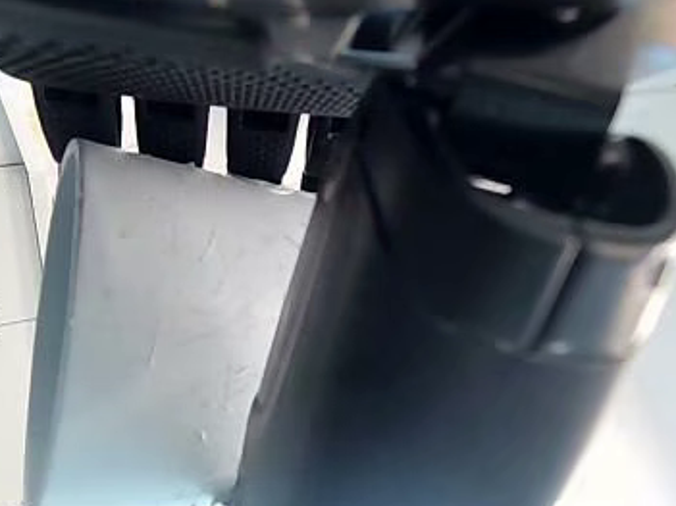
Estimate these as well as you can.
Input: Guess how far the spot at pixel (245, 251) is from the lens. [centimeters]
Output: Approximately 10.9 centimeters.
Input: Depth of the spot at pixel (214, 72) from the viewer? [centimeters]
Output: It's 7.5 centimeters away.
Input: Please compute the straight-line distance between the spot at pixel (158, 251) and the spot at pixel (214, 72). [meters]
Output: About 0.039 meters.
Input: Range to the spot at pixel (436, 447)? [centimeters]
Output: Its depth is about 7.0 centimeters.
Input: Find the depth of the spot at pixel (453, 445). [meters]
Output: Its depth is about 0.069 meters.
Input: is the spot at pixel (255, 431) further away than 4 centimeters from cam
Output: yep
